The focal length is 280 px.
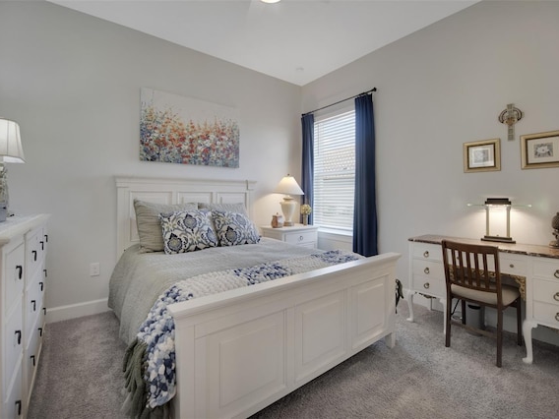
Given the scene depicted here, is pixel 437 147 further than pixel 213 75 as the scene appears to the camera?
No

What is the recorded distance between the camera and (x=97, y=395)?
1.60 metres

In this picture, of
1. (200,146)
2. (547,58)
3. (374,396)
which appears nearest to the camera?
(374,396)

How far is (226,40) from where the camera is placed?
3.03 metres

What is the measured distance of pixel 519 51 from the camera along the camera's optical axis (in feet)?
7.22

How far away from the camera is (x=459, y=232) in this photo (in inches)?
101

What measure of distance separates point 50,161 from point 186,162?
3.88 ft

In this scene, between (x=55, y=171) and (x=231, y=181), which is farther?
(x=231, y=181)

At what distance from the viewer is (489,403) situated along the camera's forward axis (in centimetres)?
148

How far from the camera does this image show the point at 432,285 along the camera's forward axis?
7.62 feet

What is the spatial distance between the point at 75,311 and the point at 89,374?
111 cm

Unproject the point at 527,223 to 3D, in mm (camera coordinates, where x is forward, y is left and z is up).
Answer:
(2181, -2001, -114)

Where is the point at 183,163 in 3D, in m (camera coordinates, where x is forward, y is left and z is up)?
(3.20, 1.08, 0.52)

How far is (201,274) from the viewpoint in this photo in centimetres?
163

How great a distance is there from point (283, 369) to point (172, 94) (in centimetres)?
291

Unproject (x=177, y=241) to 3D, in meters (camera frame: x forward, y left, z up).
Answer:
(2.29, 0.82, -0.26)

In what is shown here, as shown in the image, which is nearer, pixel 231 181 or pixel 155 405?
pixel 155 405

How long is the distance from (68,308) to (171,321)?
205 centimetres

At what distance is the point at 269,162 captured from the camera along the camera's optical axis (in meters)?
3.92

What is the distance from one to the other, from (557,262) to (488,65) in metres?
1.72

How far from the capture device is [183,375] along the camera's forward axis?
1.11 m

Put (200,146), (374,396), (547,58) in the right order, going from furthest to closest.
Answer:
(200,146) > (547,58) > (374,396)

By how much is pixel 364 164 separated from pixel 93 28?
3063 mm
